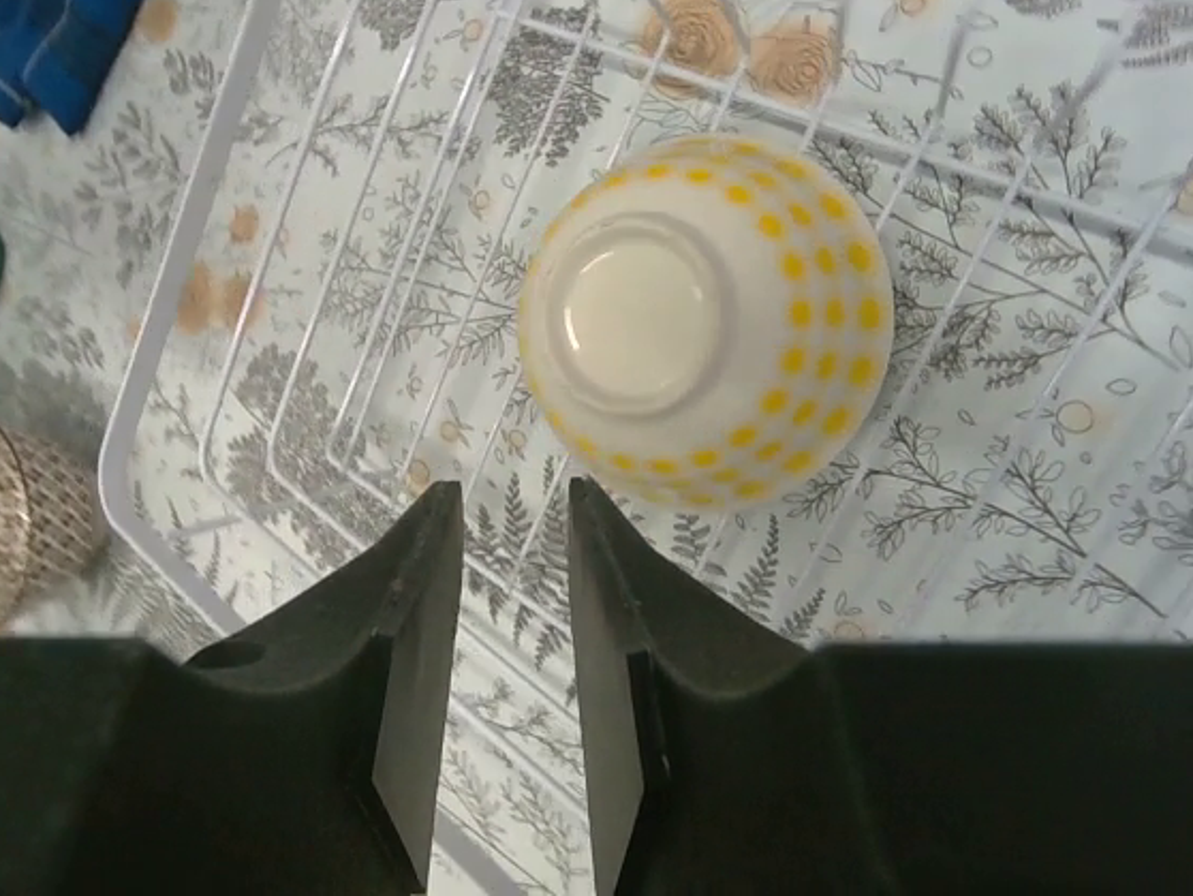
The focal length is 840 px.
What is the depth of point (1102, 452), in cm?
23.5
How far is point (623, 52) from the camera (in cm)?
31.5
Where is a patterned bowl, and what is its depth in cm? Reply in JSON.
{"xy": [706, 313], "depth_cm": 21.9}
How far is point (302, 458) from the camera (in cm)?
40.1
